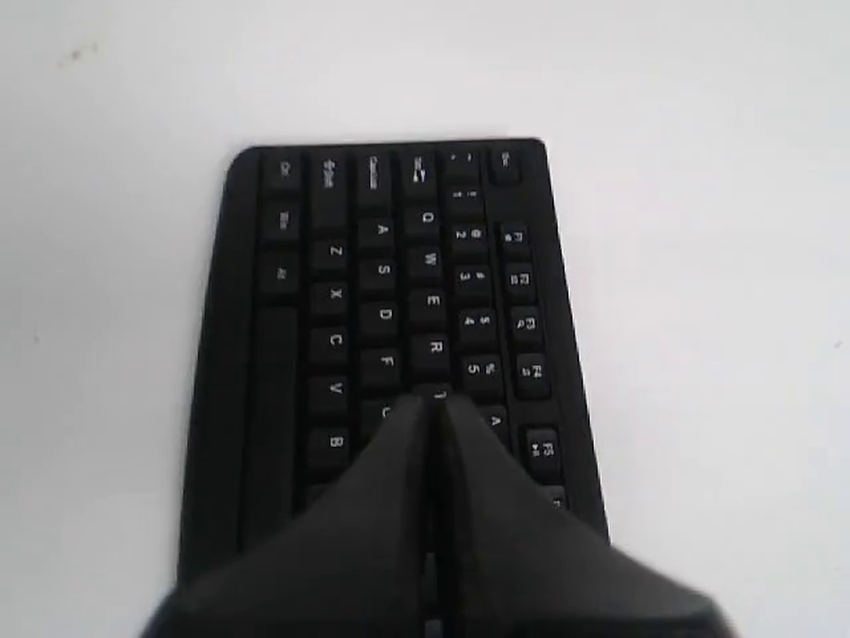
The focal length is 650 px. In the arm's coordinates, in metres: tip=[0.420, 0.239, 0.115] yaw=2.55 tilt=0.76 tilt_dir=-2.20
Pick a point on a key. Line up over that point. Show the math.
Key: at (533, 378)
Where the gripper would land: (406, 523)
Offset right in the image ≈ 0.045 m
Offset up in the image ≈ 0.050 m
Image right, in the arm's axes = (cos(yaw), sin(yaw)) = (cos(2.55), sin(2.55)) = (-0.830, 0.558)
Image up, in the arm's axes = (-sin(yaw), cos(yaw)) = (-0.558, -0.830)
Move = offset right × image right + offset up × image up = 0.045 × (-0.830, 0.558) + 0.050 × (-0.558, -0.830) = (-0.065, -0.016) m
Goal = tip + move = (0.420, 0.239) + (-0.065, -0.016) = (0.355, 0.223) m
Length of the move = √((-0.065)² + (-0.016)²) = 0.067 m
Lined up before moving (within 0.02 m)? 0.067 ≥ 0.02, so no
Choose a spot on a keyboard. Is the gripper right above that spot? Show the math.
Keyboard: at (381, 271)
Where the gripper would land: (406, 523)
Offset right in the image ≈ -0.013 m
Offset up in the image ≈ 0.093 m
Image right, in the arm's axes = (cos(yaw), sin(yaw)) = (cos(2.55), sin(2.55)) = (-0.830, 0.558)
Image up, in the arm's axes = (-sin(yaw), cos(yaw)) = (-0.558, -0.830)
Move = offset right × image right + offset up × image up = -0.013 × (-0.830, 0.558) + 0.093 × (-0.558, -0.830) = (-0.041, -0.084) m
Goal = tip + move = (0.420, 0.239) + (-0.041, -0.084) = (0.379, 0.155) m
Length of the move = √((-0.041)² + (-0.084)²) = 0.093 m
Lined up (within 0.02 m)? 0.093 ≥ 0.02, so no
